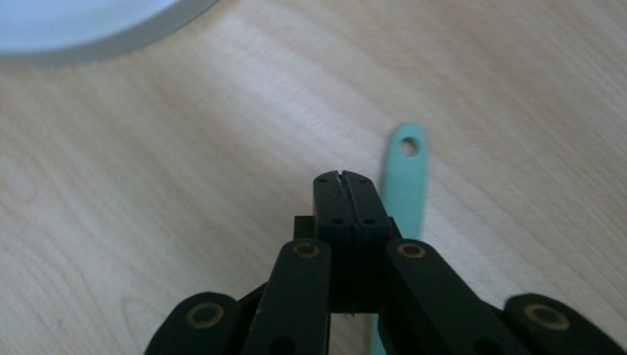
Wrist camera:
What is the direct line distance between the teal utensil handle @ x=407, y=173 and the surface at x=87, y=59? The distance is about 5.1 inches.
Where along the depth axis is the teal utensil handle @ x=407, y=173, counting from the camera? Estimated at 4.6 inches.
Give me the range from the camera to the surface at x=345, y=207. Estimated at 3.2 inches.
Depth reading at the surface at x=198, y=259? I'd estimate 4.6 inches.
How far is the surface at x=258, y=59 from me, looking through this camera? Its depth is about 4.8 inches.
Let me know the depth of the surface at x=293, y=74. The camera is 4.8 inches from the surface at x=293, y=74.
